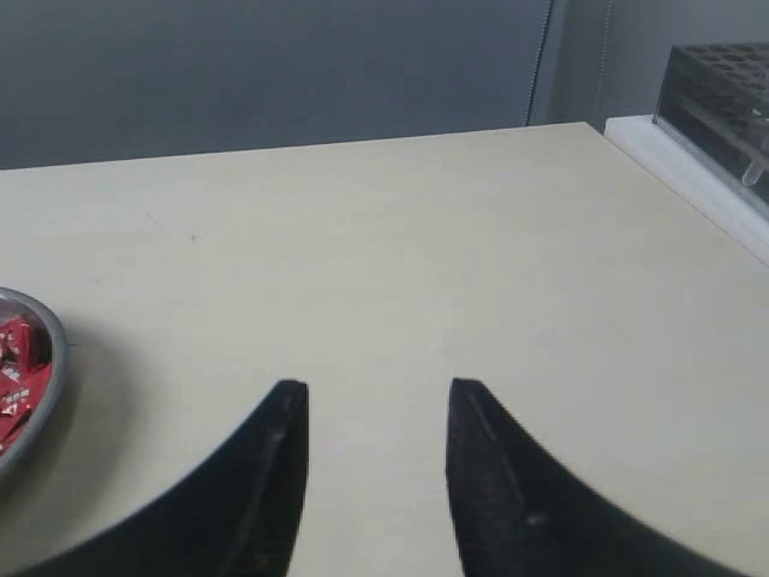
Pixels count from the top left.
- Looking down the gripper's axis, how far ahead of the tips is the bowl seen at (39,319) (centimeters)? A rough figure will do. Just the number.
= 23
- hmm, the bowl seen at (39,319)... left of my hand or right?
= left
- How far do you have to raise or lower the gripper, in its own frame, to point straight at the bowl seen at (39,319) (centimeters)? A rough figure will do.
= down by 9
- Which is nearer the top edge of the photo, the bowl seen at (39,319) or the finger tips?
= the bowl seen at (39,319)
